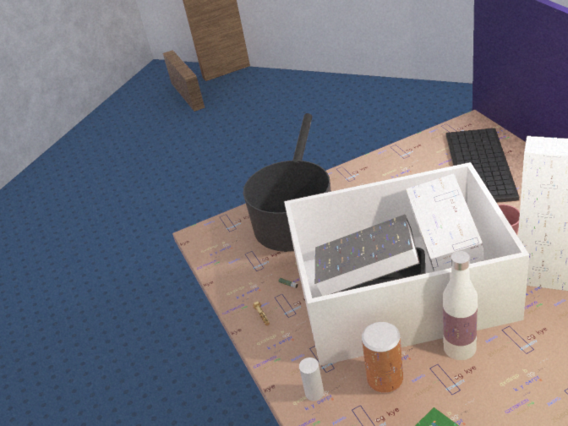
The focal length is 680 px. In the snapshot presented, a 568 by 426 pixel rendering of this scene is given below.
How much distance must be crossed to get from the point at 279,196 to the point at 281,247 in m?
0.18

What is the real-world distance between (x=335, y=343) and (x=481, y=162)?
0.68m

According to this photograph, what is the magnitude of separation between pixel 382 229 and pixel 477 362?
0.30 m

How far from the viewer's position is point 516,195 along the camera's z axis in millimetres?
1552

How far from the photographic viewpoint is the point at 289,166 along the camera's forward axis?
1.64 metres

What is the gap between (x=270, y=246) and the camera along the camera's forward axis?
1.56 m

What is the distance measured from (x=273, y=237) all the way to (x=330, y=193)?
0.637 feet

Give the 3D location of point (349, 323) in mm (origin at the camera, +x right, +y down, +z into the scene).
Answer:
(118, 199, 1224)

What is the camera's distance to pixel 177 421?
222.1 cm

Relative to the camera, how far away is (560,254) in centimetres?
127.4

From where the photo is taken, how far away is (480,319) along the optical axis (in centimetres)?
126.9

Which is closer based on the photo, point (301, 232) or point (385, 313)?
point (385, 313)

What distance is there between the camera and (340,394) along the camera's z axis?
1.23 meters

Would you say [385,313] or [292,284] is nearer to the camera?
[385,313]

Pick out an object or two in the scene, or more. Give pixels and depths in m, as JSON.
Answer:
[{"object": "book", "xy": [365, 255], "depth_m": 1.254}, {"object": "cylinder", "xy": [311, 379], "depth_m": 1.185}, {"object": "bottle", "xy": [460, 310], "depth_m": 1.157}, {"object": "can", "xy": [383, 357], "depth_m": 1.145}]

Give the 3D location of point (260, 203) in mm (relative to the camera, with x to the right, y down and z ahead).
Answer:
(-56, -23, 1655)

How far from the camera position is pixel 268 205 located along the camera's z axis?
5.507 feet
